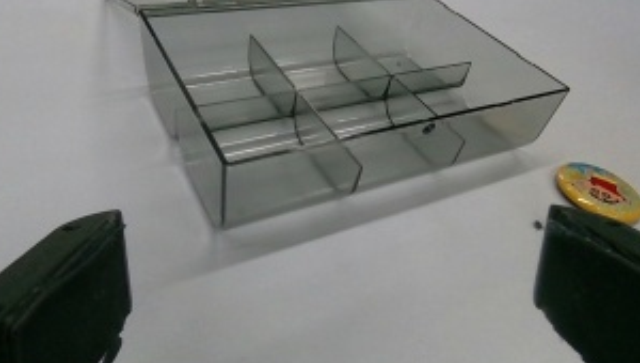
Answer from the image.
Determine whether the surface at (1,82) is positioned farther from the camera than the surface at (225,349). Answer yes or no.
yes
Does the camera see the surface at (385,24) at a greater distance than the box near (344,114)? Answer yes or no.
yes
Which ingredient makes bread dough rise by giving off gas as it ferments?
Yeast
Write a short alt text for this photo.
A robot gripper's two dark fingers face a clear divided container, with a small round badge off to the right.
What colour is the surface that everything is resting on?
The surface is a pale greyish white.
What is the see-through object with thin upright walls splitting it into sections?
A clear plastic compartment box
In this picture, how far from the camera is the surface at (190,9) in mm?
approx. 241 mm
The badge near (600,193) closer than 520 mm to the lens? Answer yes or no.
yes
